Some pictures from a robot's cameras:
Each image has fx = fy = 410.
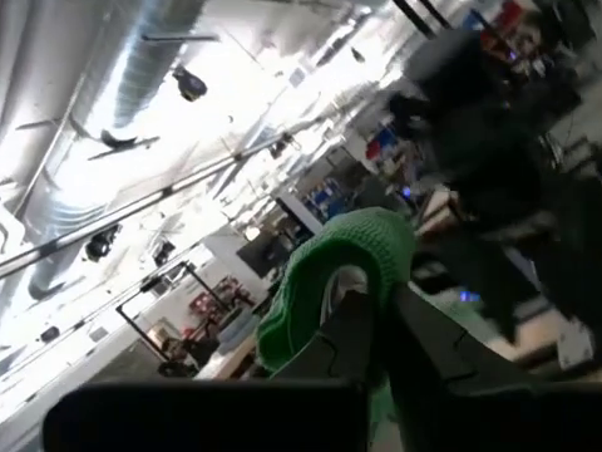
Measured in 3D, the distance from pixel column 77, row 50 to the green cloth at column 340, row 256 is three hundred twenty-six centimetres.
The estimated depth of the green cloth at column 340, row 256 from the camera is ten centimetres.
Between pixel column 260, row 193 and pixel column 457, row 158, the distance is four hundred seventy-six centimetres.
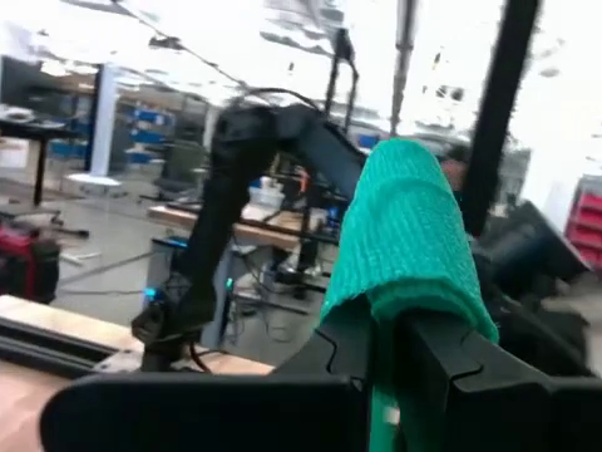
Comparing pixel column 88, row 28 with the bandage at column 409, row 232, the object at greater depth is pixel column 88, row 28.
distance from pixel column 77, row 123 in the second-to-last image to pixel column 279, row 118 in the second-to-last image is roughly two hundred forty-three centimetres
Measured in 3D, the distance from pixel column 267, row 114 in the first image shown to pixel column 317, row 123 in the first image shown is sixty-three centimetres.
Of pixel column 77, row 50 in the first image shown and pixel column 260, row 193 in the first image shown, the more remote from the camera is pixel column 260, row 193 in the first image shown.
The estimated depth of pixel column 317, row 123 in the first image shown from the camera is five hundred twelve centimetres.
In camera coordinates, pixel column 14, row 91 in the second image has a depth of three hundred sixty-eight centimetres.
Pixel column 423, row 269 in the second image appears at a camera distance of nine centimetres.
